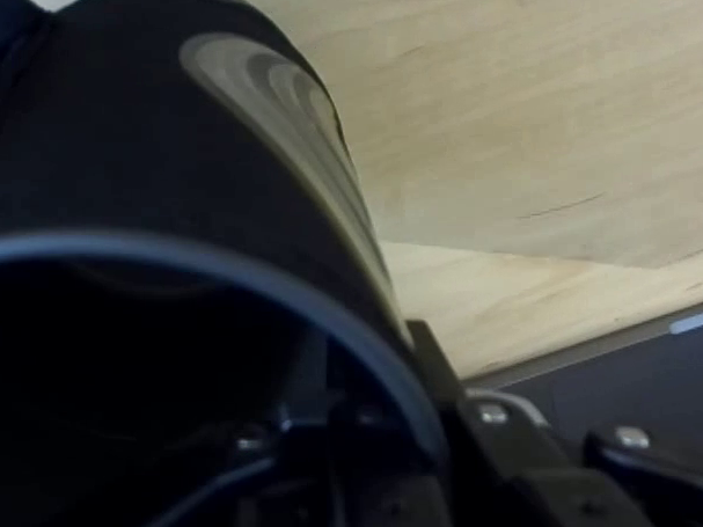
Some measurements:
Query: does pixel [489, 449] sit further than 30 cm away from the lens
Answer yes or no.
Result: no
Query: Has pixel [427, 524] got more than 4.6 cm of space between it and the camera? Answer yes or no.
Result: yes
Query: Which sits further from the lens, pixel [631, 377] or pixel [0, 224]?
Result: pixel [631, 377]
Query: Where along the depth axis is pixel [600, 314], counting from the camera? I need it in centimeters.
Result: 39.0
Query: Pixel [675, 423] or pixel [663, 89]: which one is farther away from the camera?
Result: pixel [675, 423]
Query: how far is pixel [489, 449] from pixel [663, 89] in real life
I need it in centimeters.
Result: 25.1
